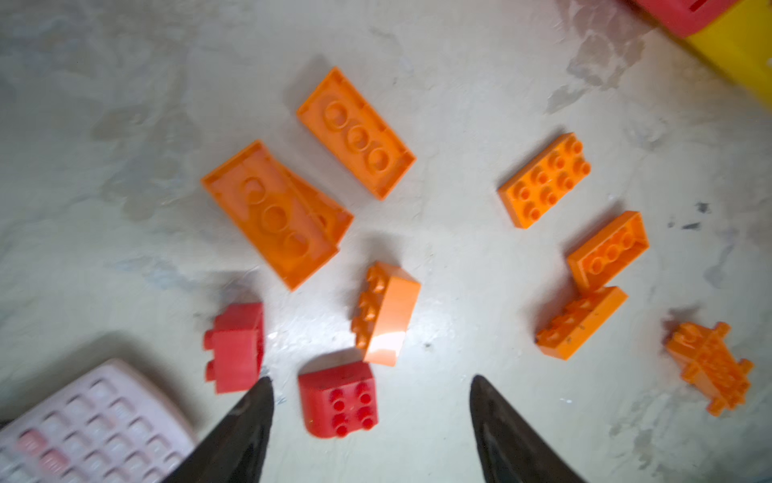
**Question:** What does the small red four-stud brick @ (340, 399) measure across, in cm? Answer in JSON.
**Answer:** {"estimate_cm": 4.8}

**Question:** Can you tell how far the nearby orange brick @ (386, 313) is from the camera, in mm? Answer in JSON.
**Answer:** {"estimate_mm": 149}

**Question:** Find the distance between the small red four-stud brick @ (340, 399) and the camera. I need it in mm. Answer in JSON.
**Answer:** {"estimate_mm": 159}

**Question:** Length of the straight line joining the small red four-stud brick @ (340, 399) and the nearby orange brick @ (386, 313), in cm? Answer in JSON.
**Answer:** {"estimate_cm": 5.8}

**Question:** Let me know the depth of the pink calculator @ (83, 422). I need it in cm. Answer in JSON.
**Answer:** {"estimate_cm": 13.2}

